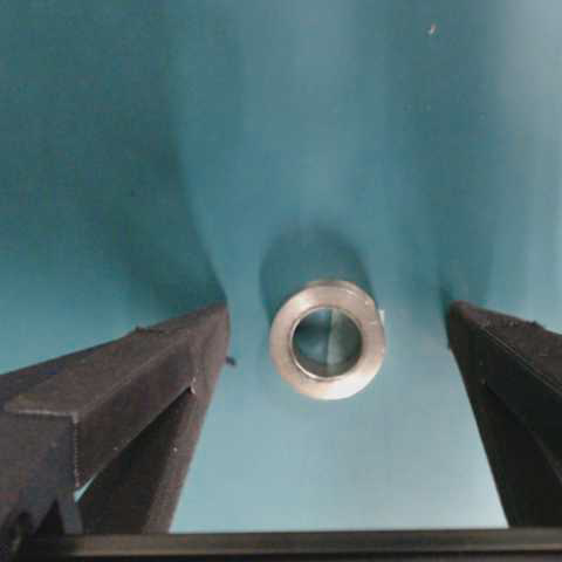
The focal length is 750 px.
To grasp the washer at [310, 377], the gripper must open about 2 cm.
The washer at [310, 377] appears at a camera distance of 14 cm.
